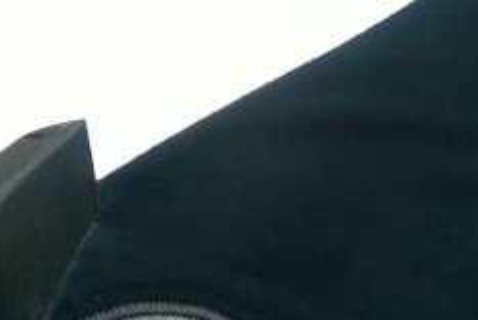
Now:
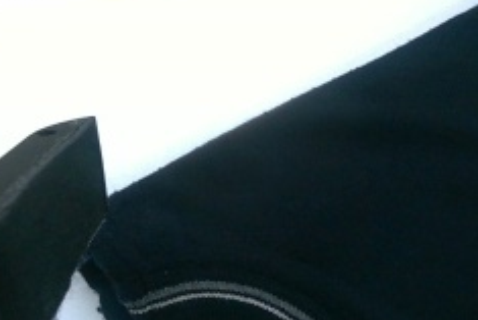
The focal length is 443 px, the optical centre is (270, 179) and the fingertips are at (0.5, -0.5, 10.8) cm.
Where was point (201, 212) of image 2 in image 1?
[143, 225]
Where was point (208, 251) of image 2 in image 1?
[148, 269]
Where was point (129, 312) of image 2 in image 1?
out of view
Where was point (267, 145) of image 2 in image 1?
[217, 147]
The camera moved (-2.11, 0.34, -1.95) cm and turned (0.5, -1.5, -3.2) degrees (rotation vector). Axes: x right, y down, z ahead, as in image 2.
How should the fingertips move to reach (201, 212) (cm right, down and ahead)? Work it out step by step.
Same point in image 1: (143, 225)
Lens distortion: small
With the camera's turn undone = (143, 225) rotated by (-0.5, 1.5, 3.2) degrees = (153, 222)
Parallax in x = 153 - 201 = -48 px
Pixels from centre = 153 - 270 = -117 px
Depth = (focal length * move right - pixels from centre * move ahead) / parallax = (443 * (-2.11) - (-117) * (-1.95)) / (-48) = (-934.73 - 228.15) / (-48) = -1162.88 / (-48) = 24.2 cm
Right of the camera = (x - centre x) * depth / focal length = (201 - 270) * 24.2 / 443 = -3.8 cm
Down from the camera = (y - centre y) * depth / focal length = (212 - 179) * 24.2 / 443 = 1.8 cm
From the fingertips = (right, down, depth) - fingertips = (-3.8, 1.8, 24.2) - (0.5, -0.5, 10.8) = (-4.3, 2.3, 13.4) cm
Is that point where the fingertips would close? no
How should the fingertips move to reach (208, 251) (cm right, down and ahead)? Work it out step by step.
Same point in image 1: (148, 269)
Lens distortion: small
With the camera's turn undone = (148, 269) rotated by (-0.5, 1.5, 3.2) degrees = (155, 266)
Parallax in x = 155 - 208 = -53 px
Pixels from centre = 155 - 270 = -115 px
Depth = (focal length * move right - pixels from centre * move ahead) / parallax = (443 * (-2.11) - (-115) * (-1.95)) / (-53) = (-934.73 - 224.25) / (-53) = -1158.98 / (-53) = 21.9 cm
Right of the camera = (x - centre x) * depth / focal length = (208 - 270) * 21.9 / 443 = -3.1 cm
Down from the camera = (y - centre y) * depth / focal length = (251 - 179) * 21.9 / 443 = 3.6 cm
From the fingertips = (right, down, depth) - fingertips = (-3.1, 3.6, 21.9) - (0.5, -0.5, 10.8) = (-3.6, 4.1, 11.1) cm
Is that point where the fingertips would close? no
